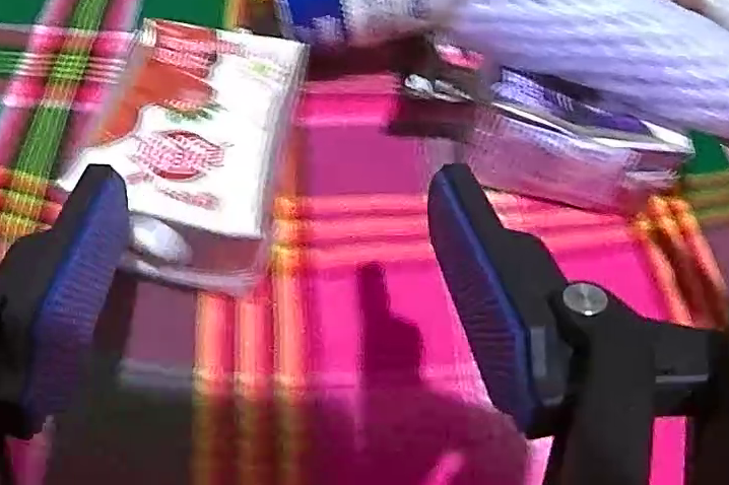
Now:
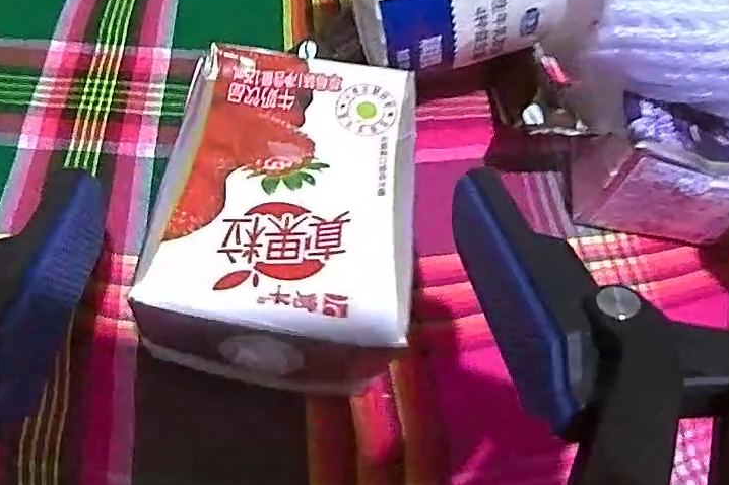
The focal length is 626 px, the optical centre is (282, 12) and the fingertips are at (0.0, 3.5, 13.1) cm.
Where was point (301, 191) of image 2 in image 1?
[199, 123]
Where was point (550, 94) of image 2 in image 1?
[439, 70]
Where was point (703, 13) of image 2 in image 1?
out of view
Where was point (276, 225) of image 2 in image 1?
[175, 145]
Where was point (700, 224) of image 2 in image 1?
[577, 185]
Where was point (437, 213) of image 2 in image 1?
[333, 166]
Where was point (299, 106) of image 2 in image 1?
[209, 65]
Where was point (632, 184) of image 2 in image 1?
[499, 142]
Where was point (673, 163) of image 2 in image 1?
[535, 124]
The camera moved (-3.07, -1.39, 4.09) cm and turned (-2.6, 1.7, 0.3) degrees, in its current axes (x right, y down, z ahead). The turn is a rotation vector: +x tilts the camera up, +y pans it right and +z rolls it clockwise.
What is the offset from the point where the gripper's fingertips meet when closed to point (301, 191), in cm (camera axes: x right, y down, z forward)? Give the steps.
Same point in image 1: (199, 123)
Lens distortion: small
Without the rotation = (199, 123) rotated by (2.6, -1.7, -0.3) degrees = (181, 95)
Shift in x = 181 - 301 = -120 px
Pixels from centre = 181 - 282 = -101 px
Depth = (focal length * move right - pixels from centre * move ahead) / shift = (626 * (-3.07) - (-101) * 4.09) / (-120) = (-1921.82 - (-413.09)) / (-120) = -1508.73 / (-120) = 12.6 cm
Right of the camera = (x - centre x) * depth / focal length = (301 - 282) * 12.6 / 626 = 0.4 cm
Down from the camera = (y - centre y) * depth / focal length = (191 - 12) * 12.6 / 626 = 3.6 cm
Offset = (right, down, depth) - fingertips = (0.4, 3.6, 12.6) - (0.0, 3.5, 13.1) = (0.4, 0.1, -0.5) cm
Would the fingertips close on that exact spot? yes
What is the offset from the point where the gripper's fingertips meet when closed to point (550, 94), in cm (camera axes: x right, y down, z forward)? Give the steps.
Same point in image 1: (439, 70)
Lens distortion: too large to triangulate
Depth by eye ~ 16.4 cm
Right of the camera ~ 7.6 cm
Down from the camera ~ 2.3 cm
Offset = (right, down, depth) - fingertips = (7.6, 2.3, 16.4) - (0.0, 3.5, 13.1) = (7.6, -1.2, 3.3) cm
Would the fingertips close on that exact spot? no
